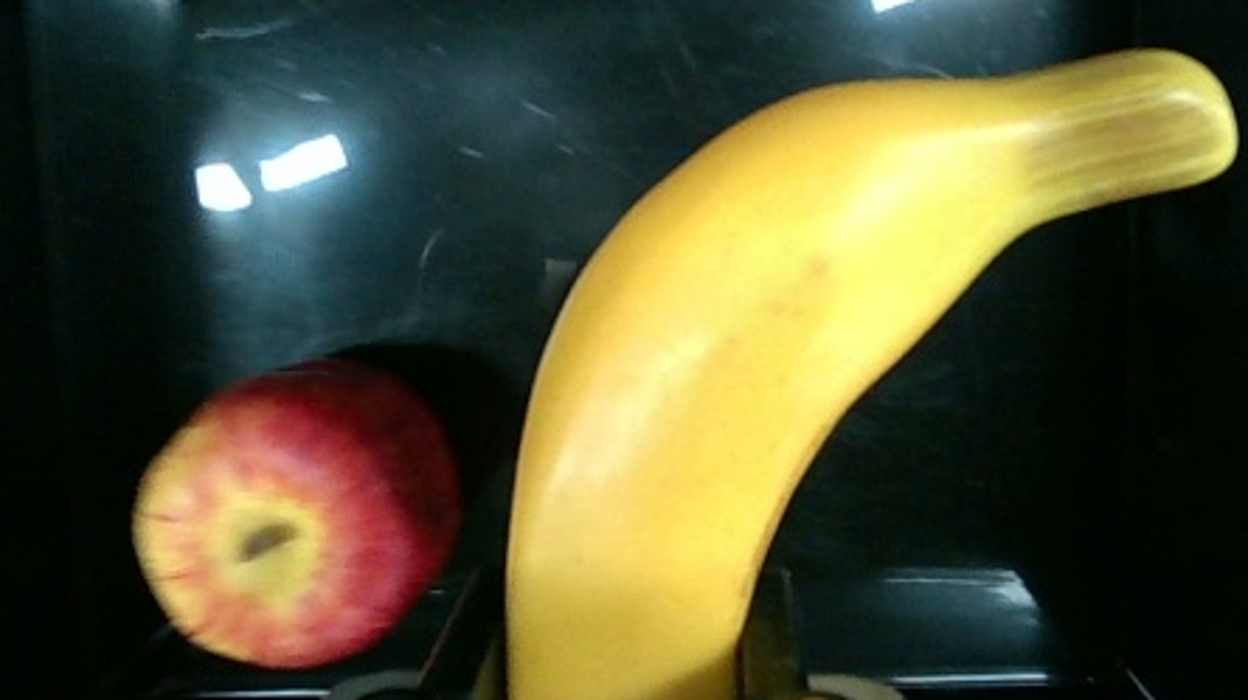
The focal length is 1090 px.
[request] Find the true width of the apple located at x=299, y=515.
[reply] Around 2.9 inches, I'd say.
